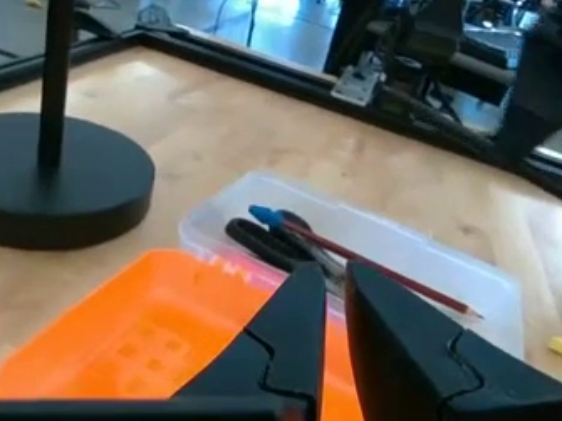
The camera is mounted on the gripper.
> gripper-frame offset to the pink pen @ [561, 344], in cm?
Move 19.0 cm to the right, 18.5 cm down and 22.7 cm forward.
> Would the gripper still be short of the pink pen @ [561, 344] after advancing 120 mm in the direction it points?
Yes.
